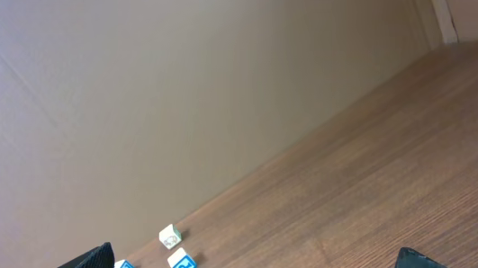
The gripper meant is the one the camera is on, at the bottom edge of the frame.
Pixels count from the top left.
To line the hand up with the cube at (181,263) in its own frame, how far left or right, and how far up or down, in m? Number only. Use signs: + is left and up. (0.114, -0.270)
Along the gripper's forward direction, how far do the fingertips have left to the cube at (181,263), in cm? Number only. 26.8
